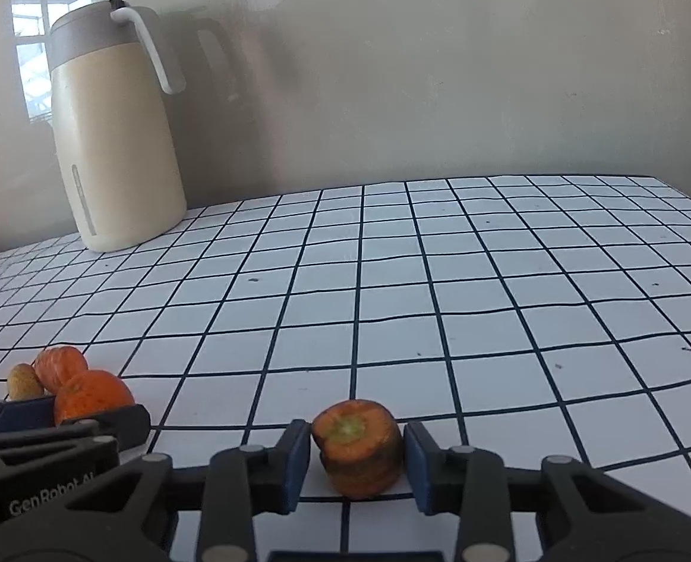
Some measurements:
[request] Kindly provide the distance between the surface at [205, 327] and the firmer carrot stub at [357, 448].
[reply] 17.5 centimeters
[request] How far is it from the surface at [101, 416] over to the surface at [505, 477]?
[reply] 15.7 centimeters
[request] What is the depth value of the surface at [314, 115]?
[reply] 50.6 centimeters
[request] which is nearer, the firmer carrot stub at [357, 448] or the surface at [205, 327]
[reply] the firmer carrot stub at [357, 448]
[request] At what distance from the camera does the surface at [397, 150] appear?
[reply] 51.8 centimeters
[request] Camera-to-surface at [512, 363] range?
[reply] 20.7 centimeters
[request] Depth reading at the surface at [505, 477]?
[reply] 7.8 centimeters
